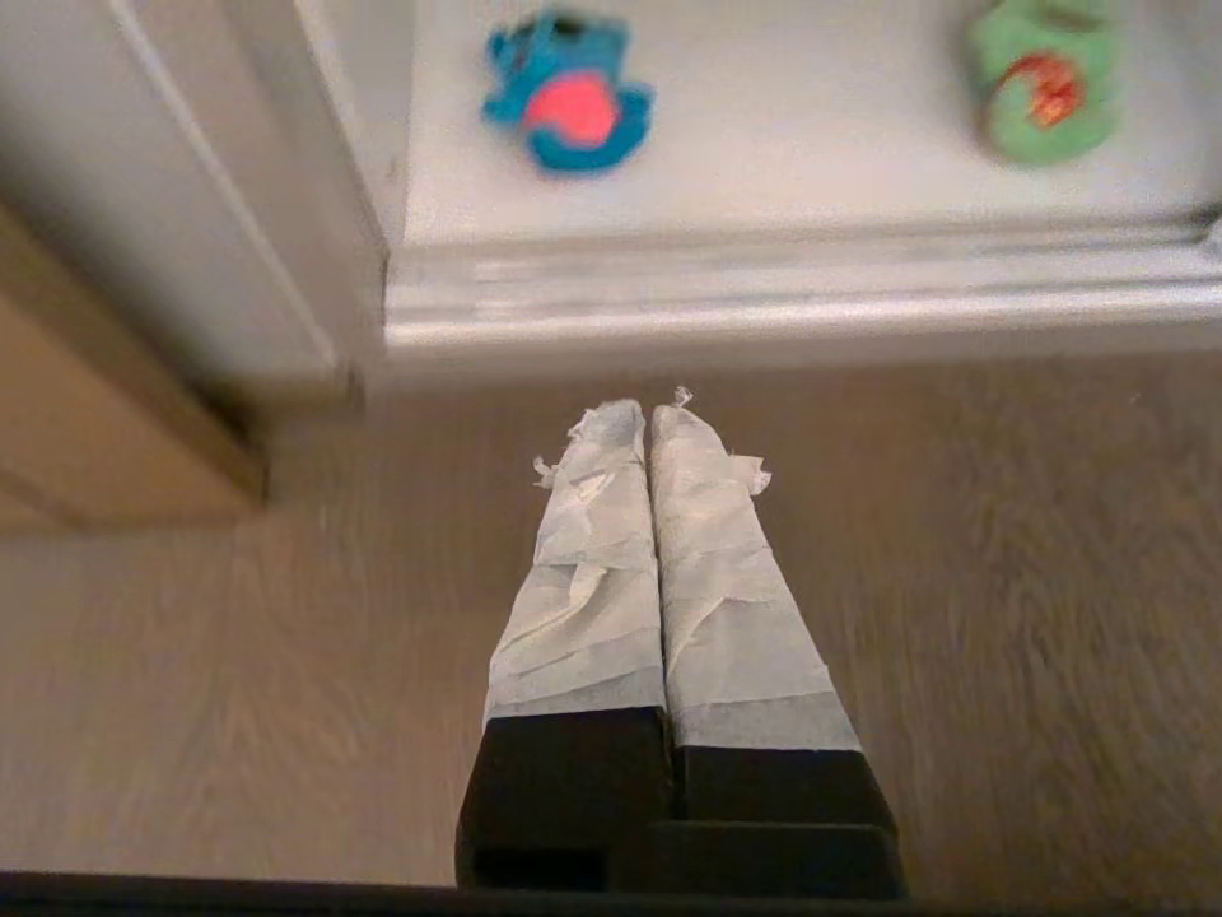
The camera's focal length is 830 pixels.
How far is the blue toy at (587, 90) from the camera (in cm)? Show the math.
Physical size ~ 13.6 cm
Edges: (502, 85), (652, 95)
Size in pixels = sqrt((652 - 502)**2 + (95 - 85)**2) = 150 px
Distance from the camera = focal length * physical size / size in pixels = 830 * 13.6 / 150 = 75.3 cm
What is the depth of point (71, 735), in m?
0.687
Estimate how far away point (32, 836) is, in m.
0.660
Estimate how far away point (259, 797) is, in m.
0.665
